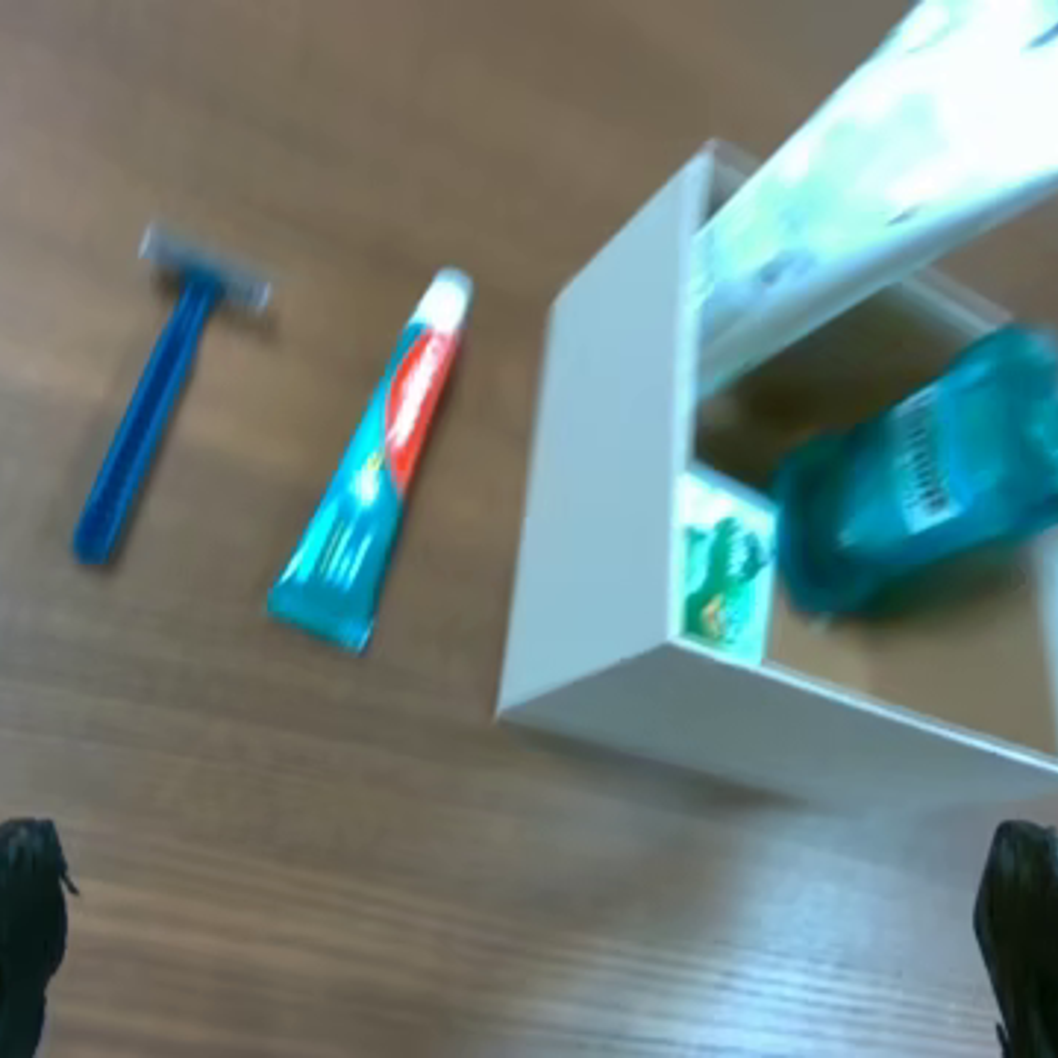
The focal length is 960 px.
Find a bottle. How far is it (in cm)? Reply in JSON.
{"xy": [959, 471], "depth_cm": 34.7}
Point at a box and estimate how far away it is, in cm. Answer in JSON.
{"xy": [836, 709], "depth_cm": 27.9}
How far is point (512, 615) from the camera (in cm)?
34.7
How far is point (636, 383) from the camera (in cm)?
31.2
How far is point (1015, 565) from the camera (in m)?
0.378
